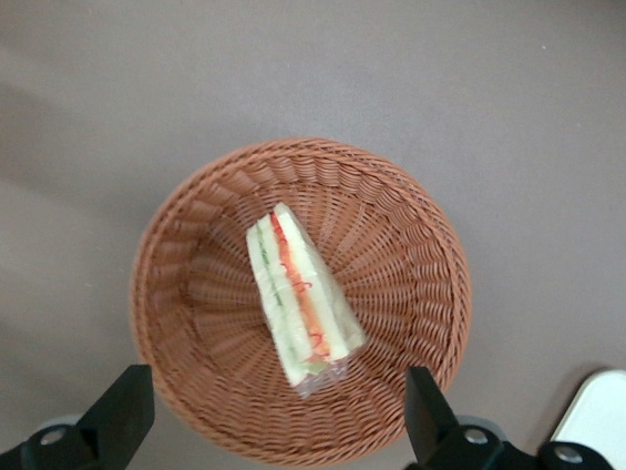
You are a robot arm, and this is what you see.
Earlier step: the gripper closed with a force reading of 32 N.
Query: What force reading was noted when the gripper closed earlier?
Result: 32 N
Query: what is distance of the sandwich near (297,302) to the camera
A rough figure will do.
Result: About 0.32 metres from the camera.
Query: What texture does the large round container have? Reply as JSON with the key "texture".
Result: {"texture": "woven wicker"}
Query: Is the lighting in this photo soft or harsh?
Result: Soft and fairly even
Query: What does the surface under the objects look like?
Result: It is a plain, smooth grey surface.
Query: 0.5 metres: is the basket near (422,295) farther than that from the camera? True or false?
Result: false
